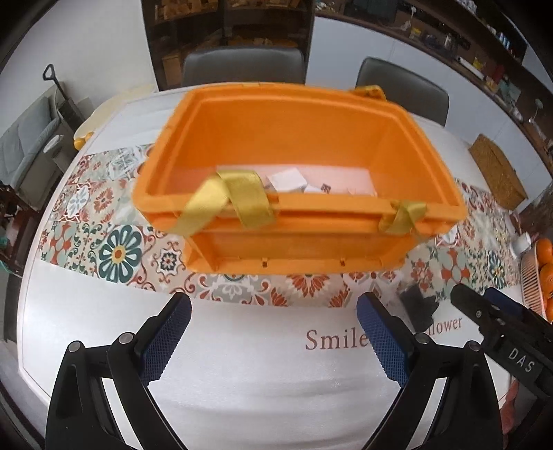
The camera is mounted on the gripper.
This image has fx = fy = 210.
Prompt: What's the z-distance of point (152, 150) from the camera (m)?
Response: It's roughly 0.151 m from the lens.

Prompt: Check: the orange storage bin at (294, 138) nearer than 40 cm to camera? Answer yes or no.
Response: Yes

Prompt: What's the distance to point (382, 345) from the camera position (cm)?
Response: I'd say 7.9 cm.

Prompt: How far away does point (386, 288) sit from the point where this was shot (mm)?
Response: 254 mm.

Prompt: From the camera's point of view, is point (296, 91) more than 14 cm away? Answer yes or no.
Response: Yes

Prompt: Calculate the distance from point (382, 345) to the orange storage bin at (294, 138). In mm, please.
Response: roughly 273 mm

